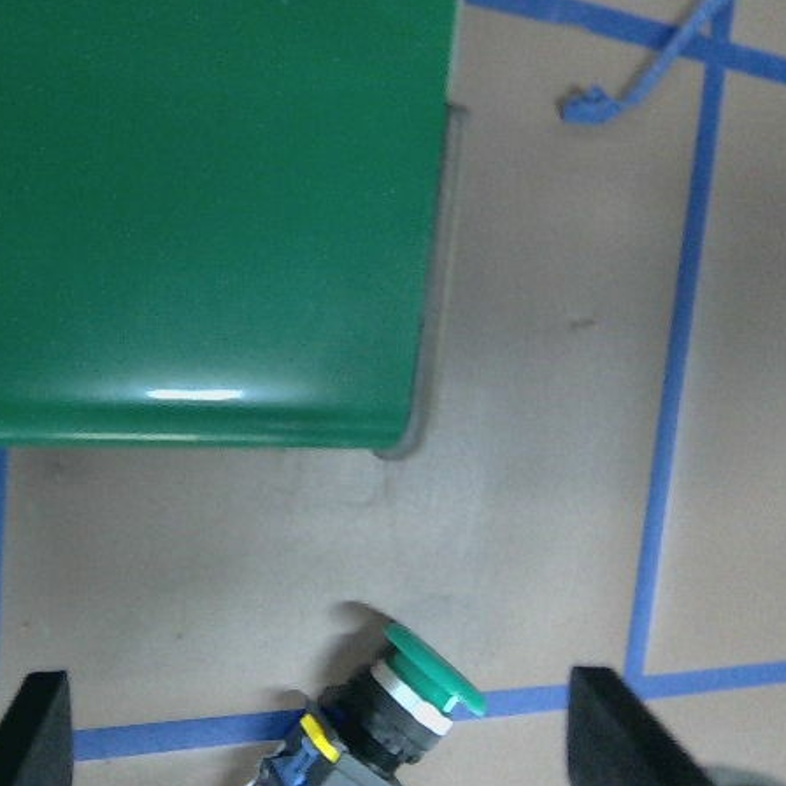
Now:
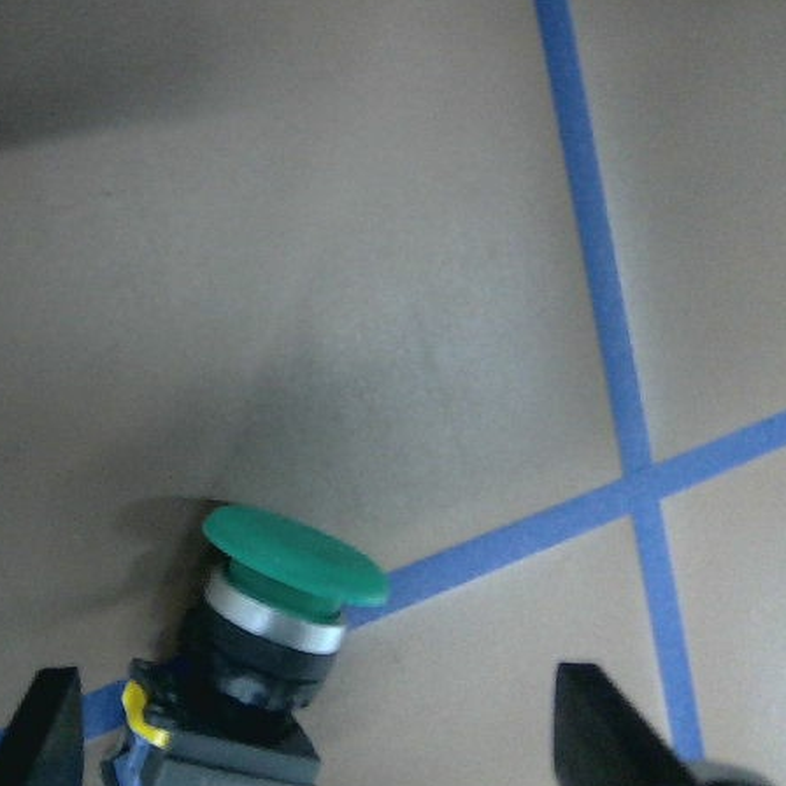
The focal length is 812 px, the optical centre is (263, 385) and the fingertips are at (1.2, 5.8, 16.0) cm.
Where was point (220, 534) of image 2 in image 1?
[395, 637]
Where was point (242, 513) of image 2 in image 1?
[403, 630]
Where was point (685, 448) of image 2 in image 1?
[669, 671]
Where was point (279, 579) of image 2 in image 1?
[430, 681]
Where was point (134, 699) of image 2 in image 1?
[314, 725]
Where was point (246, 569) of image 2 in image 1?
[408, 662]
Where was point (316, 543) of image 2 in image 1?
[442, 662]
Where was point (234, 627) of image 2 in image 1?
[389, 696]
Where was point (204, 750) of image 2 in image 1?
[351, 768]
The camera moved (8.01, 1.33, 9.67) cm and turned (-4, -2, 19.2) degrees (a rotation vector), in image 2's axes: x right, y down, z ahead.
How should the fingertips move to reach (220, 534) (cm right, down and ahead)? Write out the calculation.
Same point in image 1: (395, 637)
Lens distortion: small
Corrected for the turn = (395, 637) rotated by (4, 2, -19.2) degrees = (487, 518)
Shift in x = 487 - 220 = 267 px
Pixels from centre = 487 - 263 = 224 px
Depth = (focal length · move right - pixels from centre · move ahead) / shift = (812 · 8.01 - 224 · 9.67) / 267 = (6504.12 - 2166.08) / 267 = 4338.04 / 267 = 16.2 cm
Right of the camera = (x - centre x) · depth / focal length = (220 - 263) · 16.2 / 812 = -0.9 cm
Down from the camera = (y - centre y) · depth / focal length = (534 - 385) · 16.2 / 812 = 3.0 cm
From the fingertips = (right, down, depth) - fingertips = (-0.9, 3.0, 16.2) - (1.2, 5.8, 16.0) = (-2.1, -2.8, 0.2) cm
Is that point where the fingertips would close? no
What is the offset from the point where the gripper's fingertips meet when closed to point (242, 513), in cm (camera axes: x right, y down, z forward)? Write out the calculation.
Same point in image 1: (403, 630)
Lens distortion: small
Corrected for the turn = (403, 630) rotated by (4, 2, -19.2) degrees = (492, 509)
Shift in x = 492 - 242 = 250 px
Pixels from centre = 492 - 263 = 229 px
Depth = (focal length · move right - pixels from centre · move ahead) / shift = (812 · 8.01 - 229 · 9.67) / 250 = (6504.12 - 2214.43) / 250 = 4289.69 / 250 = 17.2 cm
Right of the camera = (x - centre x) · depth / focal length = (242 - 263) · 17.2 / 812 = -0.4 cm
Down from the camera = (y - centre y) · depth / focal length = (513 - 385) · 17.2 / 812 = 2.7 cm
From the fingertips = (right, down, depth) - fingertips = (-0.4, 2.7, 17.2) - (1.2, 5.8, 16.0) = (-1.6, -3.1, 1.2) cm
Is that point where the fingertips would close? no
